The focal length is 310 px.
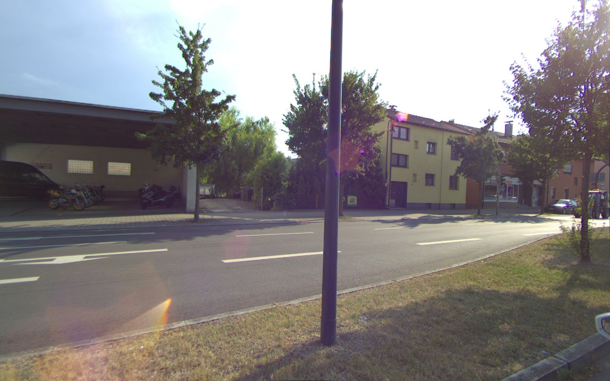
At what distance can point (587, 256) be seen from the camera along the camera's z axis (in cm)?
698

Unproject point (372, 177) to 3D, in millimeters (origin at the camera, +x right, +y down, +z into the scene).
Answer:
(5188, -1217, 24938)

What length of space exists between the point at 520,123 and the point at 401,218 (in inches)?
429

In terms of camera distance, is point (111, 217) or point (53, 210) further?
point (53, 210)

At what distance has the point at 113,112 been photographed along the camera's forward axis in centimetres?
1550

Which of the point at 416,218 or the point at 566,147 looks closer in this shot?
the point at 566,147

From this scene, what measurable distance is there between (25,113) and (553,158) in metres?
23.0

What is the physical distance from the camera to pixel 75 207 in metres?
16.6

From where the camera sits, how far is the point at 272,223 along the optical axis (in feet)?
44.8

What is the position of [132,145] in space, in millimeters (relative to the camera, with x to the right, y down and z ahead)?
(-16659, -4352, 29819)

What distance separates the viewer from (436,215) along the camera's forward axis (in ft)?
68.4

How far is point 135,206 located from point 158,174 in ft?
55.1

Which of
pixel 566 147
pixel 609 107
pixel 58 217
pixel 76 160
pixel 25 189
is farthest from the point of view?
pixel 76 160

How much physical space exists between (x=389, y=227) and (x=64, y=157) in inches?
1270

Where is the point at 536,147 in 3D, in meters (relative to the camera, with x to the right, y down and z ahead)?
(5.02, -0.95, 6.85)

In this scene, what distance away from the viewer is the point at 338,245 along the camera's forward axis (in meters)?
8.54

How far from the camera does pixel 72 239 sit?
858cm

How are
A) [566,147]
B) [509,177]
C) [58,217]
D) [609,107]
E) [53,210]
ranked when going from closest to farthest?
[609,107]
[566,147]
[58,217]
[53,210]
[509,177]

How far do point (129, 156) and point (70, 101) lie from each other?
64.4ft

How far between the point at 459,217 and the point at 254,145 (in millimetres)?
17698

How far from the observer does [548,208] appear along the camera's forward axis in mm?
32098

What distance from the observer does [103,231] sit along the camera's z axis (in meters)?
10.1

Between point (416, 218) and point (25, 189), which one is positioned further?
point (25, 189)
